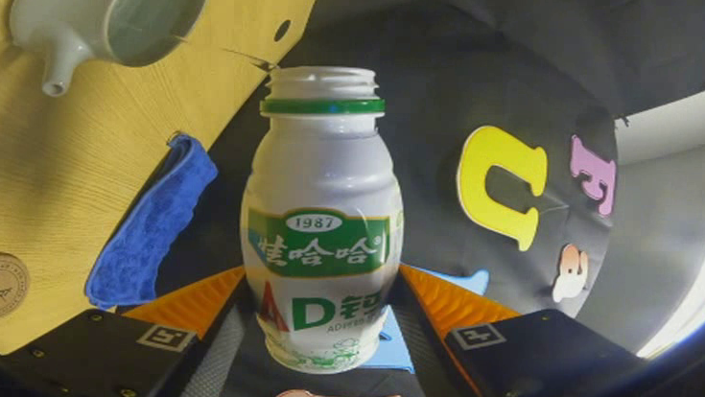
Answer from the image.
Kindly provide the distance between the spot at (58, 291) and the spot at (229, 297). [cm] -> 22 centimetres.
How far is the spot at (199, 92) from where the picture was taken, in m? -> 0.29 metres.
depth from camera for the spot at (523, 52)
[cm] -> 68 centimetres.
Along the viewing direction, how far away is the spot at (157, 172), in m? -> 0.29 metres.
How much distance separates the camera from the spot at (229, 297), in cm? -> 11 centimetres.
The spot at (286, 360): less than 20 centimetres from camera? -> Yes.
